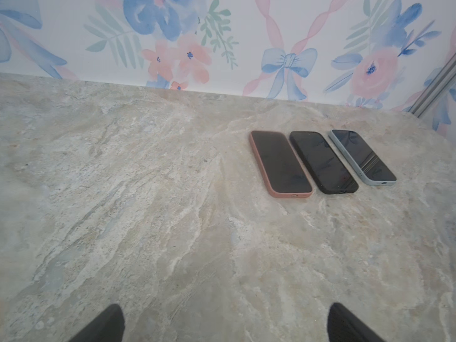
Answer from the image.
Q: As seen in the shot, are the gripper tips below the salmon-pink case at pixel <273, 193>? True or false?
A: true
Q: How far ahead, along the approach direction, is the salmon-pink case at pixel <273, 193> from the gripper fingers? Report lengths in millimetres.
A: 218 millimetres
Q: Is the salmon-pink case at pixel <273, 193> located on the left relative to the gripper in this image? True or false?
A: false
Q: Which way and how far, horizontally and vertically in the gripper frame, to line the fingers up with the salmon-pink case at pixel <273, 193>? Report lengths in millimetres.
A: 76 millimetres to the right / 53 millimetres down
